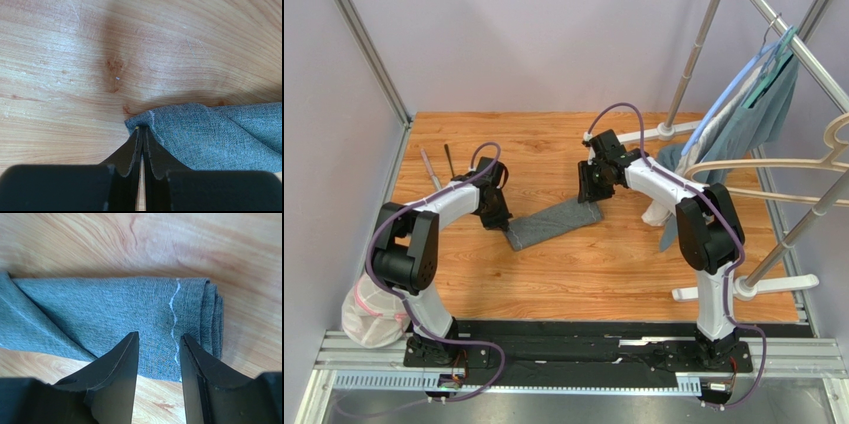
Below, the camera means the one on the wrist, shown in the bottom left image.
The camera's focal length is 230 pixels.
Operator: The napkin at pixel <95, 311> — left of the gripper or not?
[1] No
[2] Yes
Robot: [2]
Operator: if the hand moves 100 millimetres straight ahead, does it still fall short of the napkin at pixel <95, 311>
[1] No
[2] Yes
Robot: [1]
